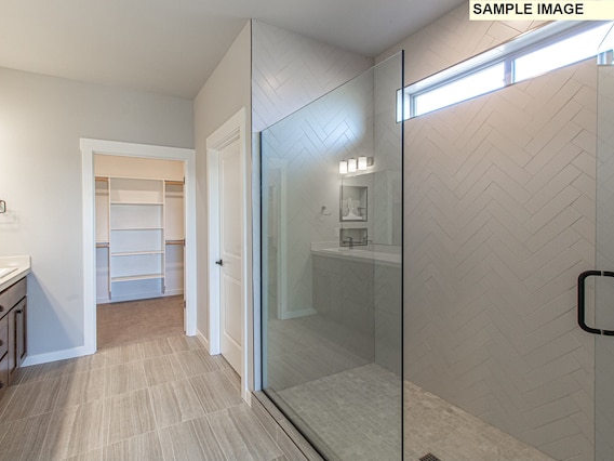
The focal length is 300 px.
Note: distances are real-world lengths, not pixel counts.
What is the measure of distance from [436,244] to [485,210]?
1.43ft

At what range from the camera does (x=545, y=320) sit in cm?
181

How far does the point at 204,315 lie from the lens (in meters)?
3.35

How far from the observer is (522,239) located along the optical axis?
6.27 feet

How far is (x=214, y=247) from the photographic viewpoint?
3.14 metres

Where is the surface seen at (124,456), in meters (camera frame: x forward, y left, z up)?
(1.74, 1.09, -1.34)

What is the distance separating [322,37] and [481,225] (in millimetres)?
1908

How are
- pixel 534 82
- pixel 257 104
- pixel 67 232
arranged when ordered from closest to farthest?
pixel 534 82
pixel 257 104
pixel 67 232

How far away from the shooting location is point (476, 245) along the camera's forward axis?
2.14 meters

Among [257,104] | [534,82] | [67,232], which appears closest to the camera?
[534,82]

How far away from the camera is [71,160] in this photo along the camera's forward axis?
3.00 m

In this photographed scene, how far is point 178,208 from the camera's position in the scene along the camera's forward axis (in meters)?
5.54

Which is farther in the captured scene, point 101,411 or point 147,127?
point 147,127

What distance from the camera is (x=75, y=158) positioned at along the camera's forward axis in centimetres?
302

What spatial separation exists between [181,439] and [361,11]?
3.14m

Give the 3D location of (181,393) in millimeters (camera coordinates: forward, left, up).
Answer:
(2404, 1028, -1321)

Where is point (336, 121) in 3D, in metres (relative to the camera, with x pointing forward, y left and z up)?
(1.93, -0.18, 0.69)

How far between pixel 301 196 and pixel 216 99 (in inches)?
58.9

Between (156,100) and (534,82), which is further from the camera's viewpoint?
(156,100)

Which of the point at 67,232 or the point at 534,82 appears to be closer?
the point at 534,82

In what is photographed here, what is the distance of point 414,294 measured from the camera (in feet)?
8.37

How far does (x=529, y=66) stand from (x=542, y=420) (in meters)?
2.11

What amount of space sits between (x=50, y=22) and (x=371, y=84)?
2.40 m
